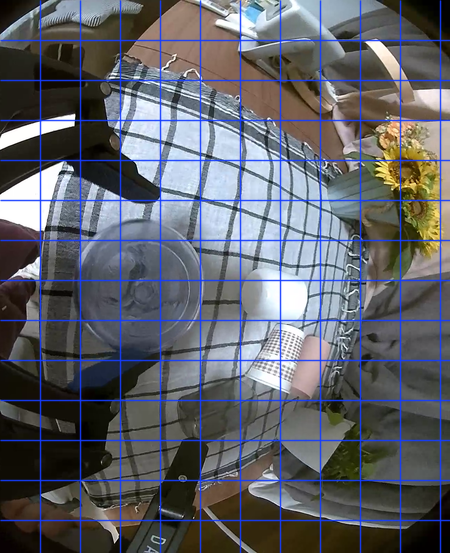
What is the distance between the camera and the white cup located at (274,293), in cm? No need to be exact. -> 24 cm.
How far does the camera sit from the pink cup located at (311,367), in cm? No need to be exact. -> 31 cm.
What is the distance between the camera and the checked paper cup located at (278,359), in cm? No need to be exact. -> 26 cm.
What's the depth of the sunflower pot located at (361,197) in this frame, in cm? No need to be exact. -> 33 cm.
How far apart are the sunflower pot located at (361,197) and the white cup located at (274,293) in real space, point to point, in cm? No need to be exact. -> 29 cm.
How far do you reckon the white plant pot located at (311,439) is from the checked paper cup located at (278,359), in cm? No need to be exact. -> 26 cm.
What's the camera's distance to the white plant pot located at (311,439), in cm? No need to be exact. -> 31 cm.
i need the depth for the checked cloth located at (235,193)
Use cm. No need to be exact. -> 26 cm.
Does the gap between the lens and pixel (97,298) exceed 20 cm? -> No.
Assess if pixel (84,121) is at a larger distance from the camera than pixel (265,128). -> No.
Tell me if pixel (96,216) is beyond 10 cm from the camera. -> Yes.
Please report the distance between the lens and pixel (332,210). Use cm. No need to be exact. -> 41 cm.
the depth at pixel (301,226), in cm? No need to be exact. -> 34 cm.
